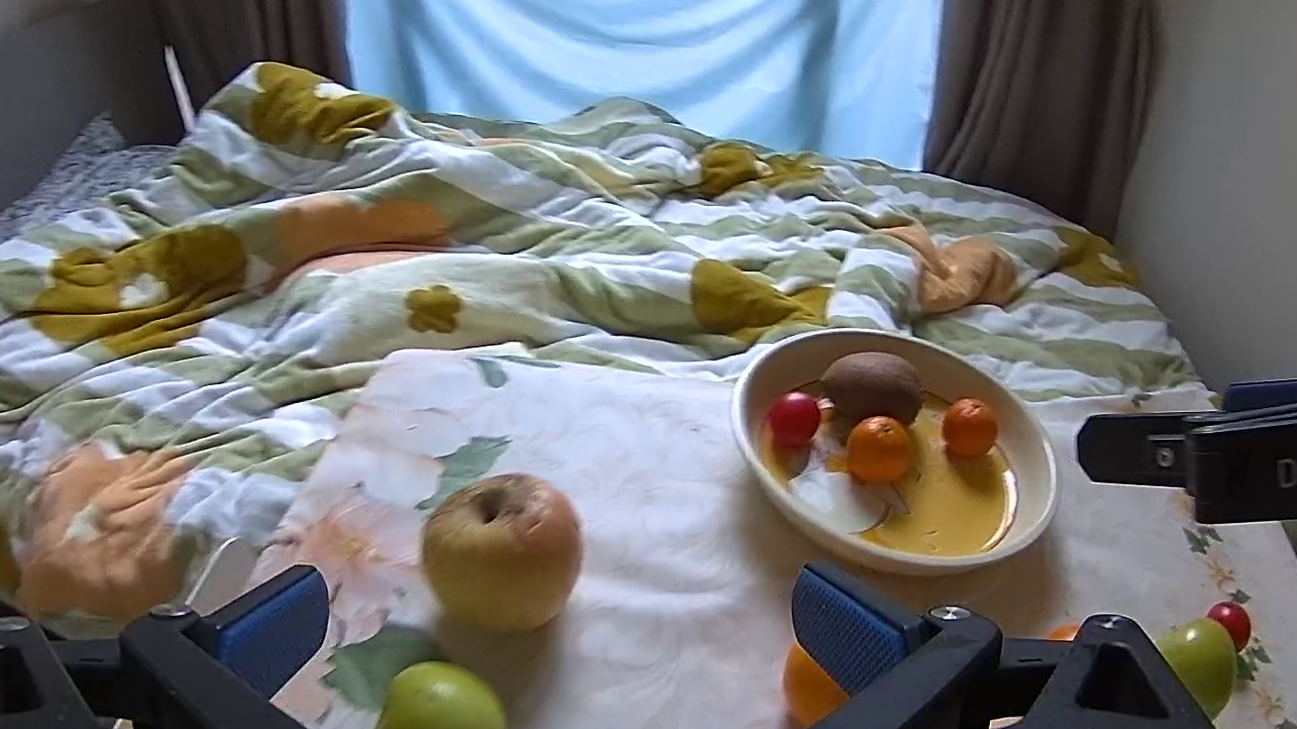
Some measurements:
> Should the camera pan left to bring the green apple at [440, 718] to the centre of the shot?
yes
> Which direction, left or right, would a camera pan that heads toward the green apple at [440, 718]?
left
